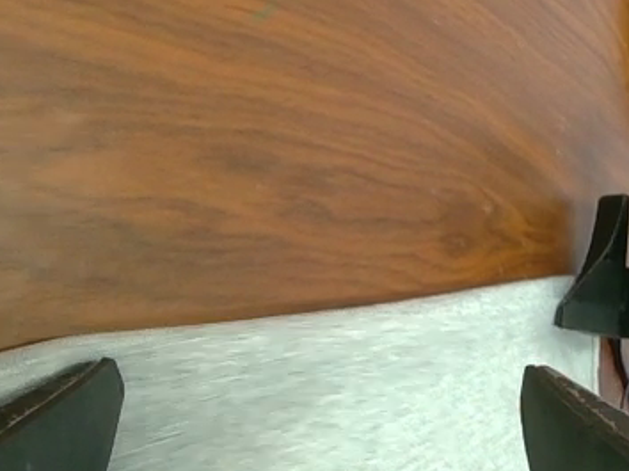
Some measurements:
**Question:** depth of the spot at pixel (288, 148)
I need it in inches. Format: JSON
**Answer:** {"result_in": 8.7}

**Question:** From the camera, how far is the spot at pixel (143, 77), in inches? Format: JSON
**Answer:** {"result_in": 6.9}

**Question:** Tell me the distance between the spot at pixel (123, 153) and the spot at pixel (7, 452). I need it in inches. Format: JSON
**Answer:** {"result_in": 3.3}

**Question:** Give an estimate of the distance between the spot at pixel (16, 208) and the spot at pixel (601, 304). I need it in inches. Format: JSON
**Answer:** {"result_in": 15.2}

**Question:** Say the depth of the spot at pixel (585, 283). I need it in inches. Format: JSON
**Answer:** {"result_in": 16.8}

